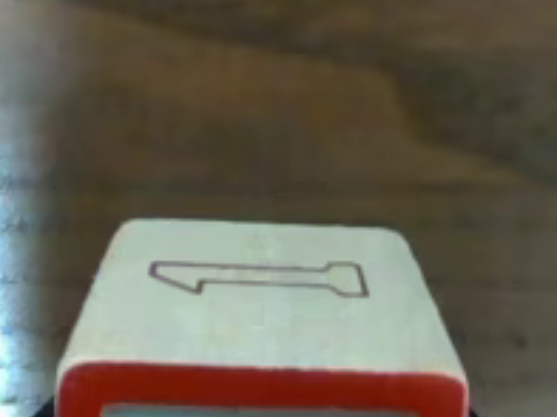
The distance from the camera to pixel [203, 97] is 9 cm.
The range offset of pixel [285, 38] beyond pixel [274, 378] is 2 cm.
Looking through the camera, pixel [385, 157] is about 9 cm away.
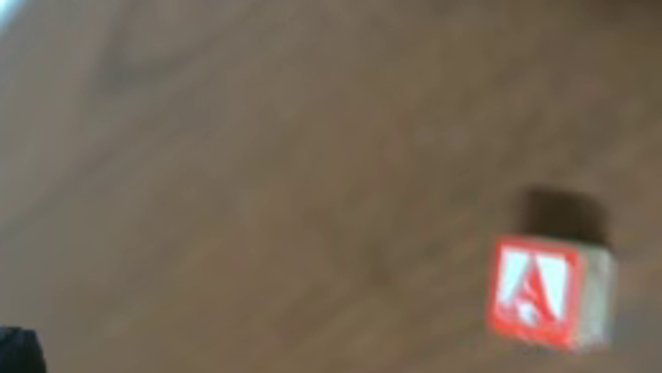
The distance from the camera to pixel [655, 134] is 27 cm.
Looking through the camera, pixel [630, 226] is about 28 cm away.
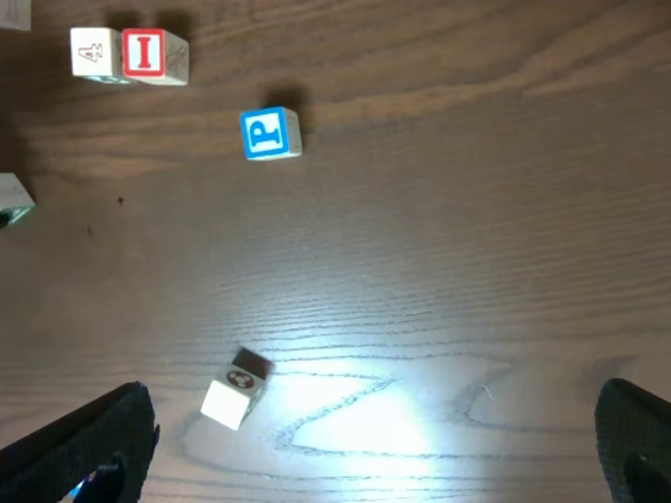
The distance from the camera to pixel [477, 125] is 29 cm.
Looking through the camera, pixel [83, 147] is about 36 cm away.
